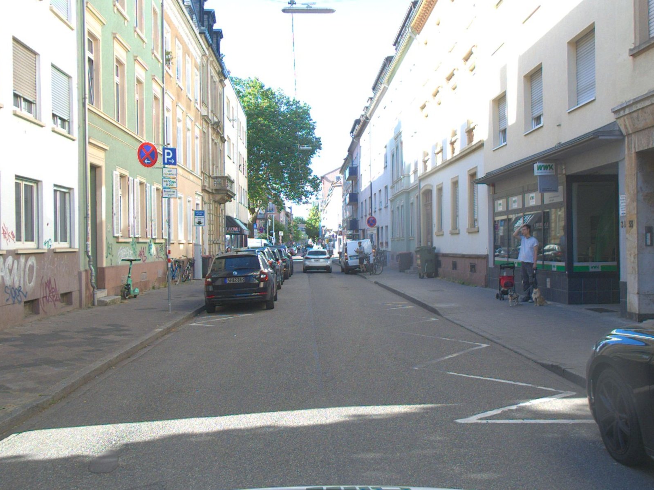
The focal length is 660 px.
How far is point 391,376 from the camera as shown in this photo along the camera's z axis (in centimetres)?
809

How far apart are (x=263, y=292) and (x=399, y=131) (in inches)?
993

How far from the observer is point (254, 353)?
32.7 ft

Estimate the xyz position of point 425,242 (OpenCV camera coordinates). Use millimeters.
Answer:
(4927, -117, 33058)

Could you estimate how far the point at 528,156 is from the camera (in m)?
17.4

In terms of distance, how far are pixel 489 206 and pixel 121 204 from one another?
463 inches

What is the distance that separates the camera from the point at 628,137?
39.6ft

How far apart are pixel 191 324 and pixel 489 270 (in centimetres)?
1082

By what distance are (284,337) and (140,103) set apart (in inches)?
582

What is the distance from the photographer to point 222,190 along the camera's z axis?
129ft

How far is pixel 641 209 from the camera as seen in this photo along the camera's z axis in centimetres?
1173

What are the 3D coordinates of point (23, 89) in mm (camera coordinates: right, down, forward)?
(-6299, -3075, 13640)

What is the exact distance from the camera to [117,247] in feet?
65.5

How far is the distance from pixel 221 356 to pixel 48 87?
8357 mm

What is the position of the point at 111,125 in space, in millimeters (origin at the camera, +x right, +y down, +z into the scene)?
(-6353, -3350, 19390)

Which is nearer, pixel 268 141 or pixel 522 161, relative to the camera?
pixel 522 161

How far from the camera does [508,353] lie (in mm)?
9730

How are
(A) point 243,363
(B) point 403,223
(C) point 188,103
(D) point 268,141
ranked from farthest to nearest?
1. (D) point 268,141
2. (B) point 403,223
3. (C) point 188,103
4. (A) point 243,363

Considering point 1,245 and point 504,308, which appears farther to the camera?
point 504,308

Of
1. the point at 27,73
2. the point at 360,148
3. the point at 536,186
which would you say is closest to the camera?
the point at 27,73

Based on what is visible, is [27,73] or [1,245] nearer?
[1,245]

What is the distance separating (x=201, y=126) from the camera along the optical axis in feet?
119

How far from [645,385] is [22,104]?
13.1 metres
